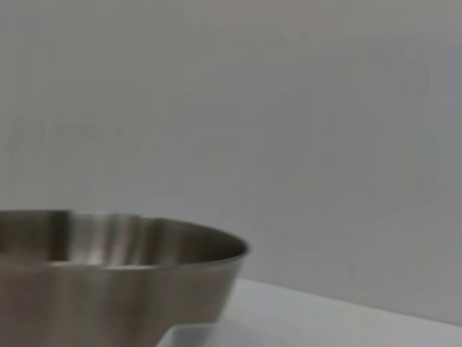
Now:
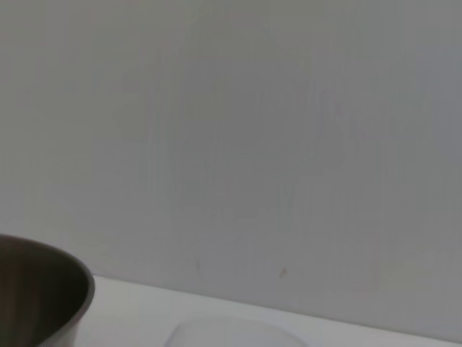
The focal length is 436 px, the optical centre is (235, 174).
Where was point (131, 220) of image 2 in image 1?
[239, 228]
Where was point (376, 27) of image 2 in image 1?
[427, 92]
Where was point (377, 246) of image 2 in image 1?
[430, 254]
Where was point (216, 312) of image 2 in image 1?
[303, 298]
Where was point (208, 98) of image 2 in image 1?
[300, 141]
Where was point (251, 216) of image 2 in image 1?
[330, 228]
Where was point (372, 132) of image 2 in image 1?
[425, 167]
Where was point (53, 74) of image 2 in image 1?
[188, 123]
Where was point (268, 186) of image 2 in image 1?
[344, 206]
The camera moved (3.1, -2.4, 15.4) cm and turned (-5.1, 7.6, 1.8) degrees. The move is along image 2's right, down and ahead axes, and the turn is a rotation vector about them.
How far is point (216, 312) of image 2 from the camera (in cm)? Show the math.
Match in image 1: (303, 298)
Lens distortion: small
Corrected for the turn = (303, 298) rotated by (5.1, -7.6, -1.8) degrees = (247, 254)
Shift in y = 254 − 312 = -58 px
Pixels from centre = 254 − 174 = 80 px
Depth = (focal length × move down − pixels from centre × move ahead) ÷ shift = (436 × (-2.4) − 80 × 15.4) ÷ (-58) = (-1046.4 − 1232) ÷ (-58) = -2278.4 ÷ (-58) = 39.3 cm
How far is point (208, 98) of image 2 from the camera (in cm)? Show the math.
Match in image 1: (300, 141)
Lens distortion: small
Corrected for the turn = (300, 141) rotated by (5.1, -7.6, -1.8) degrees = (240, 101)
Shift in x = 240 − 208 = 32 px
Pixels from centre = 240 − 235 = 5 px
Depth = (focal length × move right − pixels from centre × move ahead) ÷ shift = (436 × 3.1 − 5 × 15.4) ÷ 32 = (1351.6 − 77) ÷ 32 = 1274.6 ÷ 32 = 39.8 cm
